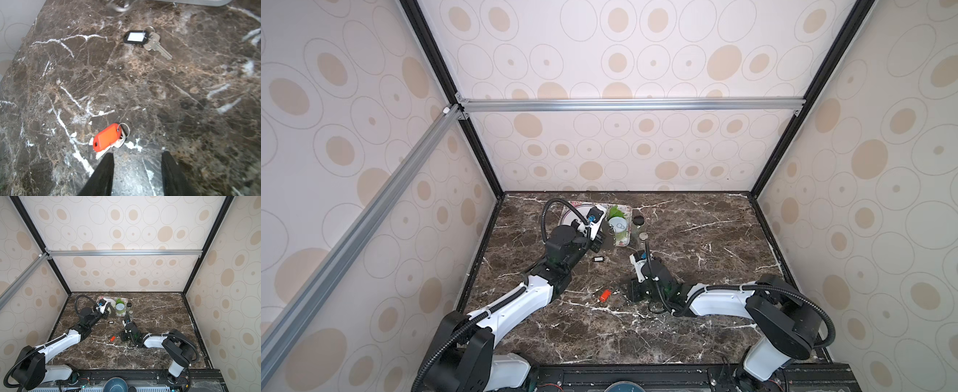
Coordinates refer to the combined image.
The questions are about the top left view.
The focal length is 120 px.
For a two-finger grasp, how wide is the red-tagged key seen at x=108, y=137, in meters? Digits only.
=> 0.026
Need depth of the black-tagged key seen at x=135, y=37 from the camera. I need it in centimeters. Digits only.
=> 19.5
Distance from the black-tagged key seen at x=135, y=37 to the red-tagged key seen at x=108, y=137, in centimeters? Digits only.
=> 14.3
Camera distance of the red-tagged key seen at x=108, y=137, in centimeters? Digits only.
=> 15.9
